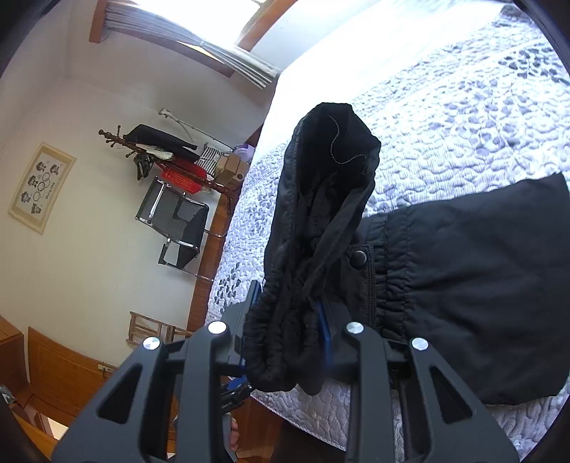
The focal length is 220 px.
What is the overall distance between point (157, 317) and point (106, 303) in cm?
57.5

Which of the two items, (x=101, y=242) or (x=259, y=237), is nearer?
(x=259, y=237)

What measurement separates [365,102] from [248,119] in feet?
7.00

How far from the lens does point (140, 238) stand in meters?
1.84

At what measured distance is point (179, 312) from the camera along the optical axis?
2.00 meters

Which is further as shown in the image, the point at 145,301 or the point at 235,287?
the point at 145,301

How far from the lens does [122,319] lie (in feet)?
5.22

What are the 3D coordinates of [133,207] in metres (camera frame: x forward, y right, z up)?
(1.801, -1.552, 0.271)

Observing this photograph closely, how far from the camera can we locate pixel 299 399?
0.28 meters

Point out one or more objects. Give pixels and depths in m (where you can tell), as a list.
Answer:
- pants [481, 285]
- coat rack [174, 170]: 1.914 m
- bunched elastic waistband [285, 321]: 0.092 m
- black chair [177, 228]: 1.889 m

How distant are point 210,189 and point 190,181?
1.018 ft

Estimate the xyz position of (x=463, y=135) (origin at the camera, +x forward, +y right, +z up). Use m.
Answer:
(0.224, 0.267, 0.149)

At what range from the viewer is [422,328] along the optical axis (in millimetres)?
156

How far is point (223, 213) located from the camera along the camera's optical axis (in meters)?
2.51

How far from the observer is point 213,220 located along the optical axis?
8.024 ft

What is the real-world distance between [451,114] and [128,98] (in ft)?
9.59

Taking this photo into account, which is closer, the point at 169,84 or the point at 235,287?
the point at 235,287

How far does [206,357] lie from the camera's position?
0.06 meters
